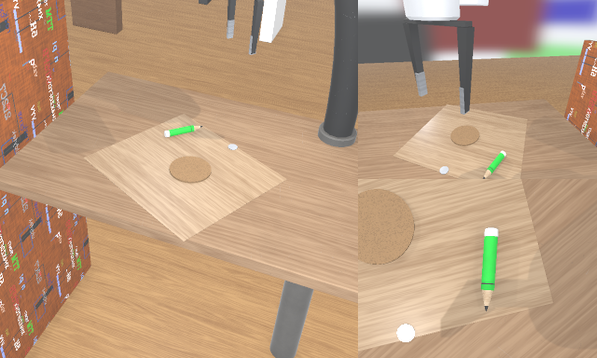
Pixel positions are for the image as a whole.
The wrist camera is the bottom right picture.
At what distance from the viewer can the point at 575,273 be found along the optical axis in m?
0.380

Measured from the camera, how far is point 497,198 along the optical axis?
0.376 m

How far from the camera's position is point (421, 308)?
1.163 ft

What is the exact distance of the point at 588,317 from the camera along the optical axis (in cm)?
37.8

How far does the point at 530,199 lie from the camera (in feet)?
1.249
